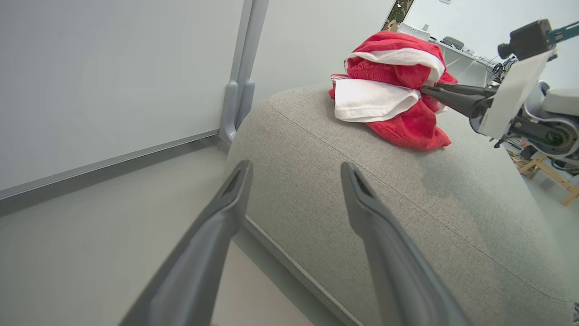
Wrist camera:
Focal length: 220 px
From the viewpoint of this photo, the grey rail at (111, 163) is 47.9 cm away.
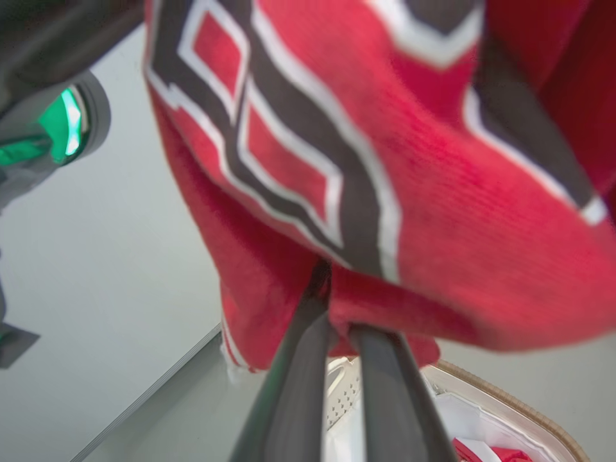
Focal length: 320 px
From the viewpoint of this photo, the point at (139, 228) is 47.6 cm away.
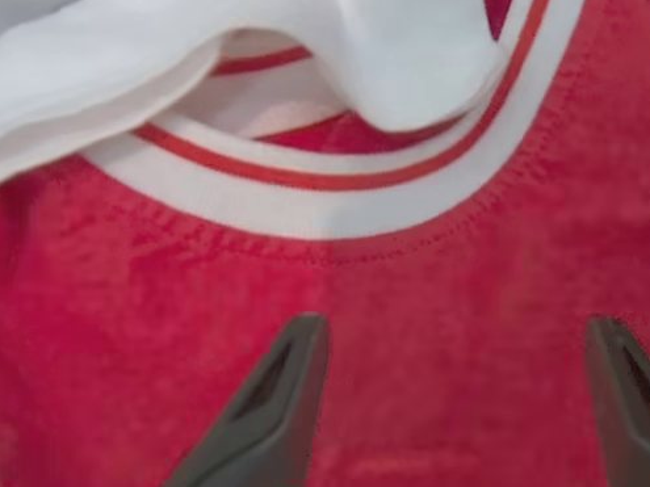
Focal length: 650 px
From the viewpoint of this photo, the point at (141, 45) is 13.7 cm away.
